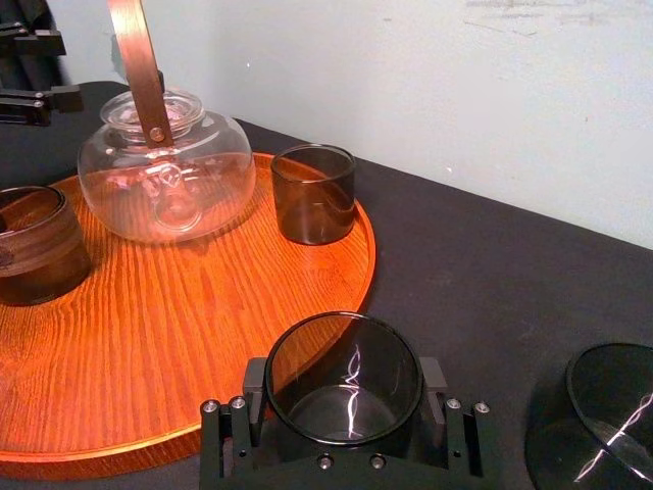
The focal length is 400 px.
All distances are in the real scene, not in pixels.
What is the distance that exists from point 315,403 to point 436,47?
1.061 feet

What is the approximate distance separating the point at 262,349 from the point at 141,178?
158mm

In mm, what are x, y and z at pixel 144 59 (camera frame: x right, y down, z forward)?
(-115, -120, 249)

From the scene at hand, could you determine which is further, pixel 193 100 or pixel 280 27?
pixel 280 27

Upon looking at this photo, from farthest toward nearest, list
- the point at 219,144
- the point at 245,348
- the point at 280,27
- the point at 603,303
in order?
the point at 280,27 → the point at 219,144 → the point at 603,303 → the point at 245,348

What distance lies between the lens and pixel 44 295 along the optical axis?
280mm

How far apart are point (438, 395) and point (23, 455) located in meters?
0.18

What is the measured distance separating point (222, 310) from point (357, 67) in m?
0.29

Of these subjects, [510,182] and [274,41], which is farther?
[274,41]

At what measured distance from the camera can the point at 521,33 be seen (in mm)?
314

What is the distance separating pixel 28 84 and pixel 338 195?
0.87 metres

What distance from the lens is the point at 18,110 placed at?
28.3cm

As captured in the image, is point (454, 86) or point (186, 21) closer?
point (454, 86)

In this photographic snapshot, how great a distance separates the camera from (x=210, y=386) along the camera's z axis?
223mm

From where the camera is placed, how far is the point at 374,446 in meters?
0.15

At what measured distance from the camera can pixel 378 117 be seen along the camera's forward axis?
0.43 m

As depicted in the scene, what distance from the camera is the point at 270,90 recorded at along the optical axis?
0.52m

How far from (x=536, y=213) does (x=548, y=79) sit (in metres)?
0.11

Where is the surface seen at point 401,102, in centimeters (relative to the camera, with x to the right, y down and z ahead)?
(7.4, -15.1, 40.8)

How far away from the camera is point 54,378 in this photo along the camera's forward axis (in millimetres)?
230

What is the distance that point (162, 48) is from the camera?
2.015 feet

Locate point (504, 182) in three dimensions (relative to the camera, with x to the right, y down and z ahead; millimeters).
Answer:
(167, -66, 380)

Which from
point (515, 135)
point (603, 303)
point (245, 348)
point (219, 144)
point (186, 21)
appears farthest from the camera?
point (186, 21)
